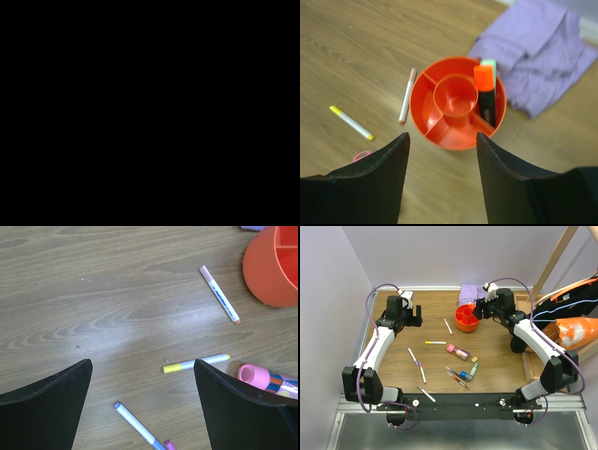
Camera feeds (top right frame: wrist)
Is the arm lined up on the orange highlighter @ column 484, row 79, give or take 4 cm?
nope
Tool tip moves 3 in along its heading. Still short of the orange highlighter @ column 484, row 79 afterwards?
yep
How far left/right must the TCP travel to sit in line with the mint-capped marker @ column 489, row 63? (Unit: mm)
Maybe 63 mm to the right.
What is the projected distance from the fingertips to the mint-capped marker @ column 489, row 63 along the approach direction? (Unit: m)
0.141 m from the fingertips.
